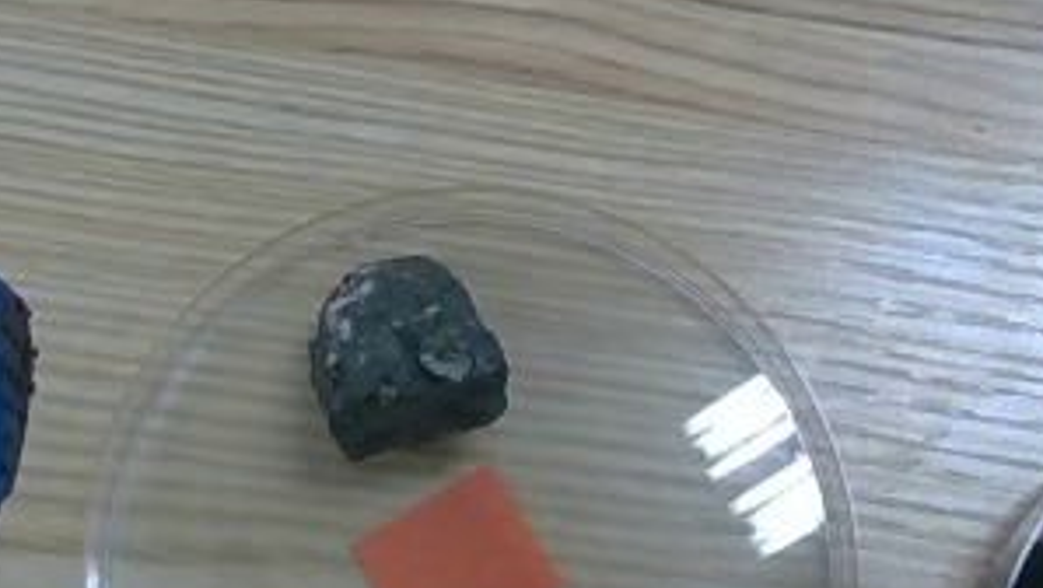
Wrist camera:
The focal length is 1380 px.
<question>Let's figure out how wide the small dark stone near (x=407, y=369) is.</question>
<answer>About 2.3 centimeters</answer>
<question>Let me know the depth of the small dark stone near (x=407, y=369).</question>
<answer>About 17.2 centimeters</answer>
